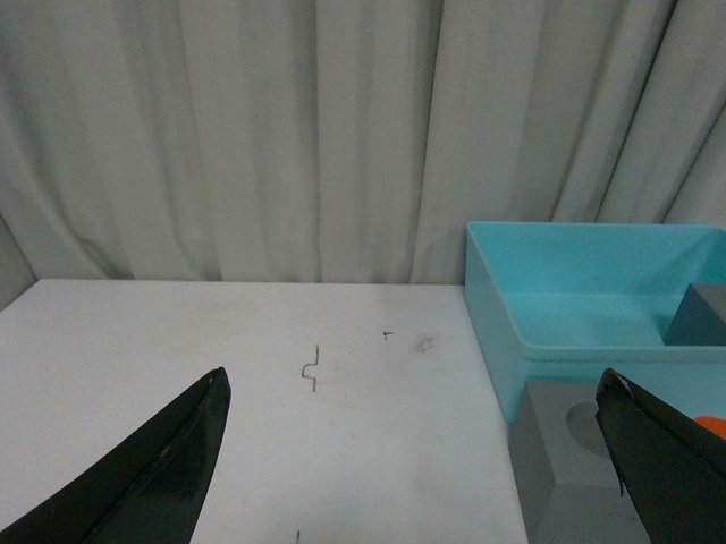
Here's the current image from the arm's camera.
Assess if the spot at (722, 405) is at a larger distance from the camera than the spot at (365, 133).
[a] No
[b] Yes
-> [a] No
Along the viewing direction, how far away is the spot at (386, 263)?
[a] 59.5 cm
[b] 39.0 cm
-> [a] 59.5 cm
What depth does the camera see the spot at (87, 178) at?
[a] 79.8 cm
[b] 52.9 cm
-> [b] 52.9 cm
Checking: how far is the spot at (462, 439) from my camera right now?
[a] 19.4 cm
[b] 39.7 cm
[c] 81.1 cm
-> [b] 39.7 cm
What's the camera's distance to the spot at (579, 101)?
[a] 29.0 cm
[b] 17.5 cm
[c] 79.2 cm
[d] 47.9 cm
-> [d] 47.9 cm
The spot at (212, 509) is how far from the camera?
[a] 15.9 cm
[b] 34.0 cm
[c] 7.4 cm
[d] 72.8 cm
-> [b] 34.0 cm
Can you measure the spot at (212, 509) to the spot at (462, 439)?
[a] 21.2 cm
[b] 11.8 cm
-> [a] 21.2 cm
